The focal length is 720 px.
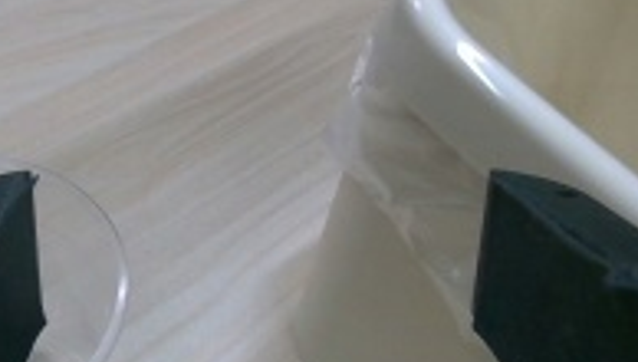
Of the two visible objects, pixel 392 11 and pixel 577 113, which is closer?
pixel 392 11

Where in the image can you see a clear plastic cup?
[54,271]

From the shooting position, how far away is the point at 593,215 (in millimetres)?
92

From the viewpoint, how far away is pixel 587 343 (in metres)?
0.084

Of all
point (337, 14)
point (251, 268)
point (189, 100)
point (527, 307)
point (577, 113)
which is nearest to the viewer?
point (527, 307)

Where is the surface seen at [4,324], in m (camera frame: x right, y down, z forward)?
(-0.039, 0.018, 0.083)

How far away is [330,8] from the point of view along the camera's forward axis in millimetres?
385

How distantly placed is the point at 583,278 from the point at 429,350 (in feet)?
0.383

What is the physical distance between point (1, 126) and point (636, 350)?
0.898 ft

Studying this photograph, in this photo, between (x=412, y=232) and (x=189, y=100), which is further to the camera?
(x=189, y=100)

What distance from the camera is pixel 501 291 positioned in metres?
0.101

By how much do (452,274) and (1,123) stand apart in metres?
0.216

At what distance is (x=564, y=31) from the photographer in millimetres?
271

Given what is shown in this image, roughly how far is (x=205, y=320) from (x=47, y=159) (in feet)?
0.318

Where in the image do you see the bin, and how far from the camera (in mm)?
(564, 87), 295 mm

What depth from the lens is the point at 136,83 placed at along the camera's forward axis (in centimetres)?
32.2

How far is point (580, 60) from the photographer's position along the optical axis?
28.6 centimetres

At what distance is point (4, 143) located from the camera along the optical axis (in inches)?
11.20

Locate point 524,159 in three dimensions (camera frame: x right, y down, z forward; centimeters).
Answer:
(3.5, -0.4, 13.2)
